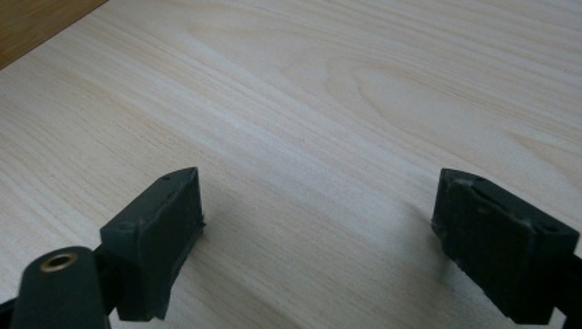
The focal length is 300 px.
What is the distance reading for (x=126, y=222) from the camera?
61 mm

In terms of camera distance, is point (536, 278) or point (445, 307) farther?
point (445, 307)

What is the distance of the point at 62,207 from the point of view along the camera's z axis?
0.350 ft

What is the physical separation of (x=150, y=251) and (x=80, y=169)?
0.247ft

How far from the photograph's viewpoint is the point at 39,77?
13.8cm

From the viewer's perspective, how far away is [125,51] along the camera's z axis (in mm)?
146

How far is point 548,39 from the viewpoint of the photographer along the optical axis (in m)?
0.147

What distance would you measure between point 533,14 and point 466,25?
38 mm

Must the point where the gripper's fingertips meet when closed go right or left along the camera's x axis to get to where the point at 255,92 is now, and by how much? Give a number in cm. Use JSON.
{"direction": "left", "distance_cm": 2.4}

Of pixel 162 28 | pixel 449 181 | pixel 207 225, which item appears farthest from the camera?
pixel 162 28

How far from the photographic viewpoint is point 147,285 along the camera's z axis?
6.1cm

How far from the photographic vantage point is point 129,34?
152 millimetres

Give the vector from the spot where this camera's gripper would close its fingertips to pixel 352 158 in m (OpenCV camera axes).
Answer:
(0.015, -0.009, 0.003)

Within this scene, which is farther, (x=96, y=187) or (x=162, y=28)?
(x=162, y=28)

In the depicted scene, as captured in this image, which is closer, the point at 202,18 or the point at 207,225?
the point at 207,225

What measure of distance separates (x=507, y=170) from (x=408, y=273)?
0.057 m

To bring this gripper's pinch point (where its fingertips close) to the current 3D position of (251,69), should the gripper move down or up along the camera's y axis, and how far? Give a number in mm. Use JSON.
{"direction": "up", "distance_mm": 51}

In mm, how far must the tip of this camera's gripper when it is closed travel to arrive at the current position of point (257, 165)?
22

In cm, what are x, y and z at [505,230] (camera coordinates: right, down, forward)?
(4.5, 1.4, 6.2)

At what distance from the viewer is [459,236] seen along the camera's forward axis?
0.253ft

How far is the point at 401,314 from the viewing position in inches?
3.51

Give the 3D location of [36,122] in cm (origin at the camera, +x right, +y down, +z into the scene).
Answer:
(-10.8, -1.8, 12.5)

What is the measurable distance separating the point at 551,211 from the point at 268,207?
99 millimetres

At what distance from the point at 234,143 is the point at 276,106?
0.025m

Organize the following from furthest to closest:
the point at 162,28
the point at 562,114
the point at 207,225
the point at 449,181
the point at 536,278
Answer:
the point at 162,28 → the point at 562,114 → the point at 207,225 → the point at 449,181 → the point at 536,278

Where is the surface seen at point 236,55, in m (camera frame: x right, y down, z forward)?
(-0.026, -0.052, 0.144)
